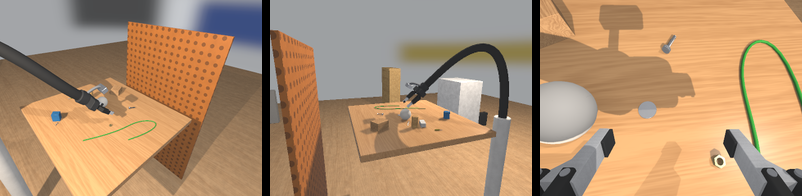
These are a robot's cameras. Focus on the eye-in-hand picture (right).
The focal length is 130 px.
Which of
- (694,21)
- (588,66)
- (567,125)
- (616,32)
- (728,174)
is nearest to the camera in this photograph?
(567,125)

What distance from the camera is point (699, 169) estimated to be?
0.510ft

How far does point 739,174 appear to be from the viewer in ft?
0.51

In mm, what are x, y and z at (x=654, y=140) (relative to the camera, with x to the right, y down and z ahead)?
(-21, 54, 166)

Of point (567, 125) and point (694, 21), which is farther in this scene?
point (694, 21)

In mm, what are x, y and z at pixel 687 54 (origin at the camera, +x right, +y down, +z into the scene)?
(29, -77, 229)

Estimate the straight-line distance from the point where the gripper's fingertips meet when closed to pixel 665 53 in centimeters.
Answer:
16.2

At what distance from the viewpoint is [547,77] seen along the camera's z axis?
0.20 metres

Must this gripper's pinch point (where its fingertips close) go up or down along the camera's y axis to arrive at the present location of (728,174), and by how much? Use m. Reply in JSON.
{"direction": "down", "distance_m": 0.060}

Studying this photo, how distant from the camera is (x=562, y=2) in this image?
0.27 meters

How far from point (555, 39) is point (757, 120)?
34.7 cm

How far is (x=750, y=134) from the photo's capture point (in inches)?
6.95

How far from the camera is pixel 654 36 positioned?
0.794 ft

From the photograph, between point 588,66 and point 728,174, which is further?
point 588,66

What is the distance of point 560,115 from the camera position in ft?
0.38

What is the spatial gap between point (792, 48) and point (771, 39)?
0.04 m

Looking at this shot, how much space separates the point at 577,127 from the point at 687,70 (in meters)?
0.17

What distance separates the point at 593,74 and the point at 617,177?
15.1 centimetres

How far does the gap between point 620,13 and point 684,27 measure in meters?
0.13

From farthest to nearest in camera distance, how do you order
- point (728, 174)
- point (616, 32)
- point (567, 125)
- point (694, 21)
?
point (694, 21), point (616, 32), point (728, 174), point (567, 125)

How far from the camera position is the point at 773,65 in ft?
0.75

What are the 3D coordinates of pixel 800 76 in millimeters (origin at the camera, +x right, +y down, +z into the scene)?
(224, -37, 223)

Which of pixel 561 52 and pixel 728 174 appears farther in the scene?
pixel 561 52

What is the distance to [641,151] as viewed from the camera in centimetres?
16.0

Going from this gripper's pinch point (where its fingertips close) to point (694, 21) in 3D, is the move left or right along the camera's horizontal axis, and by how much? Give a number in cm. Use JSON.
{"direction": "right", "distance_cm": 4.9}

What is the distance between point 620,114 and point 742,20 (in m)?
0.31

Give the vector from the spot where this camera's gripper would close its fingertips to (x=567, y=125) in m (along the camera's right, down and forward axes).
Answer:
(-0.094, -0.006, 0.011)
